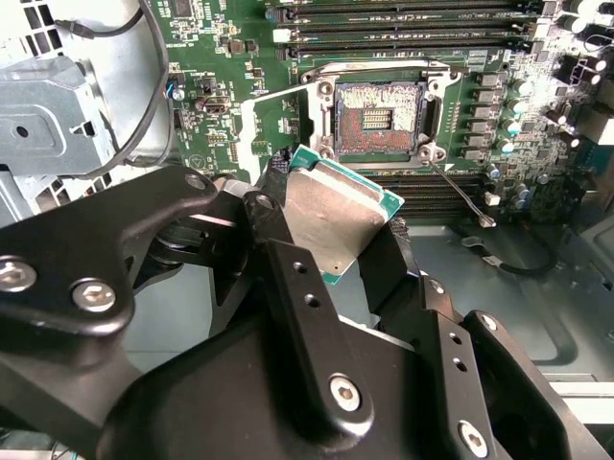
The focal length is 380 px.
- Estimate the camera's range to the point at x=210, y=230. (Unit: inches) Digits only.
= 4.3
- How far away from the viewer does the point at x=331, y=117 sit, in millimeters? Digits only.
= 259
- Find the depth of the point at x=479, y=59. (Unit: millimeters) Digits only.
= 238
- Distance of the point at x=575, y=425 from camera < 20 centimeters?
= yes
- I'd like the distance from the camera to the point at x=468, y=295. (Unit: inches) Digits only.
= 10.1
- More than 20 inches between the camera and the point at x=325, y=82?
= no
